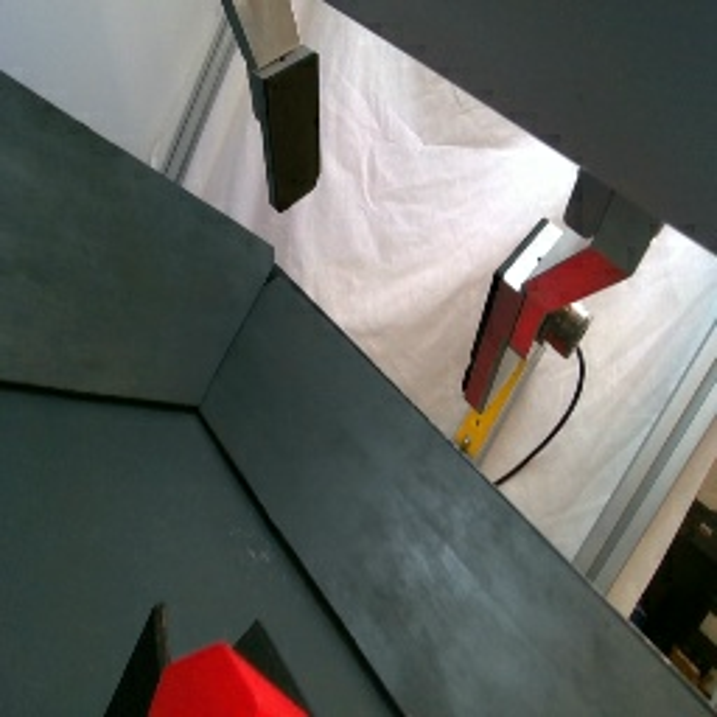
In this image, the depth of the spot at <242, 513> is roughly 45.2 cm.
In this image, the depth of the spot at <525, 191> is roughly 60.1 cm.
In this image, the depth of the spot at <533, 491> is roughly 55.3 cm.
